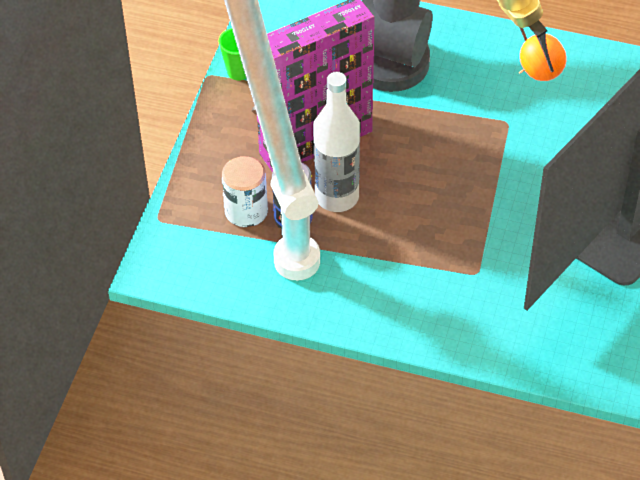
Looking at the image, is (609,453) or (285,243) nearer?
(285,243)

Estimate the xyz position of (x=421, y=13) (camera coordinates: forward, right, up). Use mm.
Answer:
(3124, 181, 403)

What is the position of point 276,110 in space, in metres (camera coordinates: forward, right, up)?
(2.613, -0.065, 0.193)

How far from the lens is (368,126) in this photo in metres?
3.132

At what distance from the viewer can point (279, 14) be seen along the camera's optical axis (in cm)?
332.8

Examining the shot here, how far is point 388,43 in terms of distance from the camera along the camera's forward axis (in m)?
3.129

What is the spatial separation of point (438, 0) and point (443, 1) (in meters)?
0.013

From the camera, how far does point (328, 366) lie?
388.7cm

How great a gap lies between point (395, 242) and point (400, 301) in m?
0.123

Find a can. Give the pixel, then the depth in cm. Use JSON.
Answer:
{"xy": [245, 191], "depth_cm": 294.1}

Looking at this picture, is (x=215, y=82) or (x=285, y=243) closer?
(x=285, y=243)

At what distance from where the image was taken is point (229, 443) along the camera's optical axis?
377.3 centimetres

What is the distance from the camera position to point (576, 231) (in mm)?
2810

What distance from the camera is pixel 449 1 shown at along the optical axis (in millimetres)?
4554

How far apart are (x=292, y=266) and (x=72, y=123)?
766 mm

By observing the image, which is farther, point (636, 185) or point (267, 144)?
point (636, 185)

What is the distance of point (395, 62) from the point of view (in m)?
3.184

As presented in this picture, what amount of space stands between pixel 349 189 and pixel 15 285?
29.92 inches
